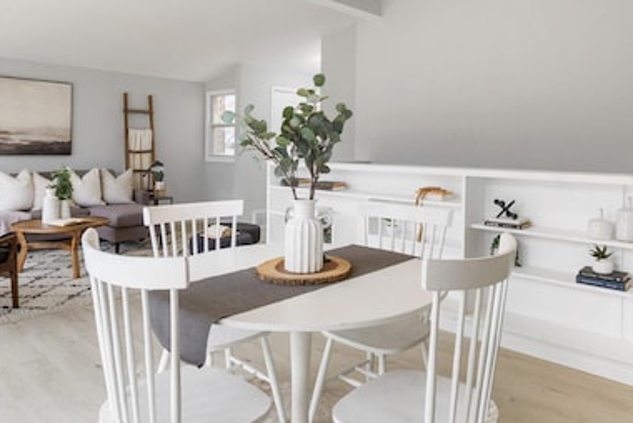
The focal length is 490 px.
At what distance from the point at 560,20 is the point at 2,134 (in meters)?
6.04

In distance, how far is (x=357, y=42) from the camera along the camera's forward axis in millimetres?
4946

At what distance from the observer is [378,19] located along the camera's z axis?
4617 millimetres

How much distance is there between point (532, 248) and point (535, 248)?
0.02 metres

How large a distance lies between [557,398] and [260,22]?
471 centimetres

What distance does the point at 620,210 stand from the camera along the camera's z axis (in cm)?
276

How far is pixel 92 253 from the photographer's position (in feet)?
4.41

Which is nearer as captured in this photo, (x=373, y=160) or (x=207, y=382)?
(x=207, y=382)

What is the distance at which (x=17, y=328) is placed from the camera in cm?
337

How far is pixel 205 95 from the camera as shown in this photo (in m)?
7.69

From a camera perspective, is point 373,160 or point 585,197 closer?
point 585,197

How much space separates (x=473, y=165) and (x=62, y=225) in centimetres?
372

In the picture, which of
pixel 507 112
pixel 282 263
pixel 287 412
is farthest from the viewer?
pixel 507 112

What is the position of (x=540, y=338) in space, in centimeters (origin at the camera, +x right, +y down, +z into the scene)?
(137, 76, 306)

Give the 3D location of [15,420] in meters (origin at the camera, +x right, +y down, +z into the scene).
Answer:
(-1.34, 0.92, 2.34)

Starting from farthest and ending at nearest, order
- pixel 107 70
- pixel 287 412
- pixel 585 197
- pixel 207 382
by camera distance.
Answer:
pixel 107 70 > pixel 585 197 > pixel 287 412 > pixel 207 382

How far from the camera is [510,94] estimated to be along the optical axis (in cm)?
396

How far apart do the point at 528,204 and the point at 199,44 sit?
4.51m

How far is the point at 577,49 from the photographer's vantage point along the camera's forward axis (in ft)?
11.7

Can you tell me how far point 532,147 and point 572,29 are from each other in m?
0.95

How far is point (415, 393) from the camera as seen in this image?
5.26 feet

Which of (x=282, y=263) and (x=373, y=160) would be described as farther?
(x=373, y=160)

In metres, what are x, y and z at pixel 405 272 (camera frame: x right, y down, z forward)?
(0.35, 0.23, 1.94)
